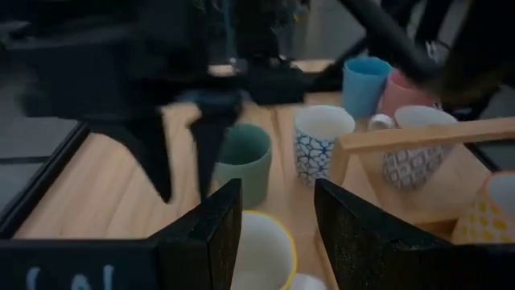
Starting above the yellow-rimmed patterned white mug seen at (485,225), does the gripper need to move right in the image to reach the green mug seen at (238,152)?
no
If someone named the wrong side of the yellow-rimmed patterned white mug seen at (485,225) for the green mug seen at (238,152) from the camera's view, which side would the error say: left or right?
right
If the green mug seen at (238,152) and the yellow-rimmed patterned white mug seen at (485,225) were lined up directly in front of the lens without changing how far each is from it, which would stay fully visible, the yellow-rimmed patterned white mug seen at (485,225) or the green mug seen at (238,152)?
the yellow-rimmed patterned white mug
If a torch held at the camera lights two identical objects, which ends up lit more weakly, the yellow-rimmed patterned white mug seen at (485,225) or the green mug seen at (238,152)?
the green mug
